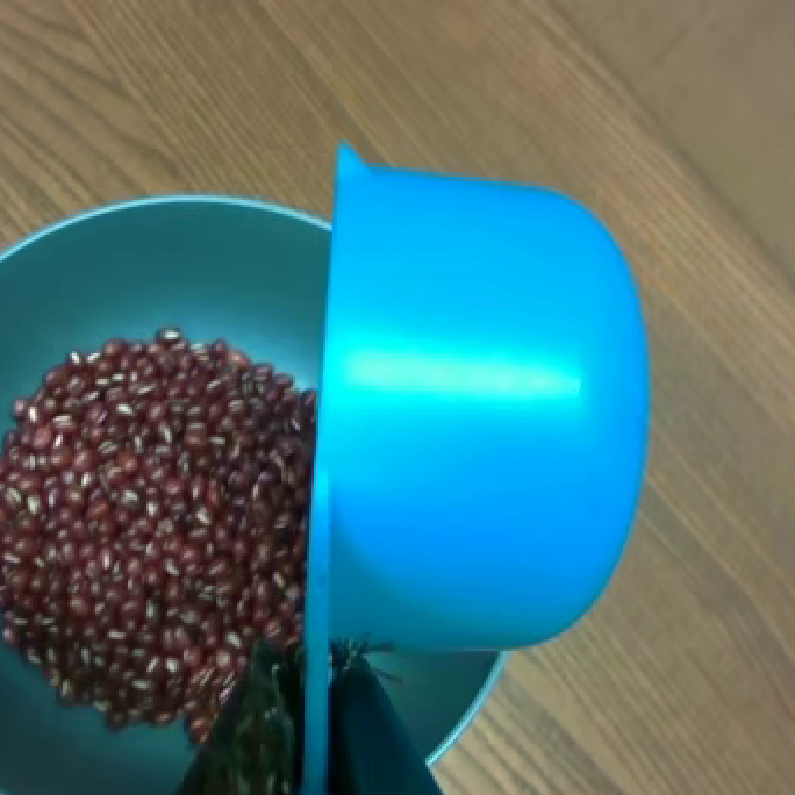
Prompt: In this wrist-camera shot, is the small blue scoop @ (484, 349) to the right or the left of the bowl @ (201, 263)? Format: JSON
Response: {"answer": "right"}

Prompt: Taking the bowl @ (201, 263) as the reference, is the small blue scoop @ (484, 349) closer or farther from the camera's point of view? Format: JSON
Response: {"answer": "closer"}

